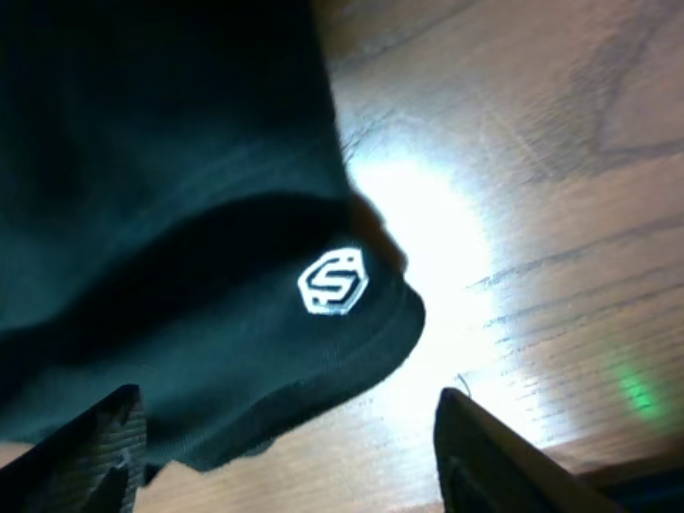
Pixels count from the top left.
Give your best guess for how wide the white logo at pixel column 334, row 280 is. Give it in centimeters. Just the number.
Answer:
2.0
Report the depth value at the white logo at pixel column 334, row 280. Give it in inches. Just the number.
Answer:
5.2
